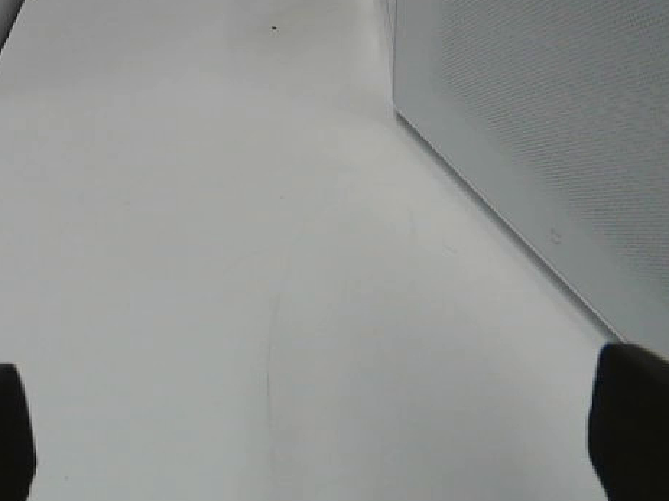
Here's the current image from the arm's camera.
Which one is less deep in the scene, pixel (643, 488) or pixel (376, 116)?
pixel (643, 488)
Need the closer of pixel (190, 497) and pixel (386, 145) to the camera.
pixel (190, 497)
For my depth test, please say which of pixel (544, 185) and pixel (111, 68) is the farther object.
pixel (111, 68)
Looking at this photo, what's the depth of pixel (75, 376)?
42.1 centimeters
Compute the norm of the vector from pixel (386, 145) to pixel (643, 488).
44.0 centimeters
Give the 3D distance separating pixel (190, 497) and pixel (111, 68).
38.9 centimeters
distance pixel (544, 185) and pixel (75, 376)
29.5 centimeters
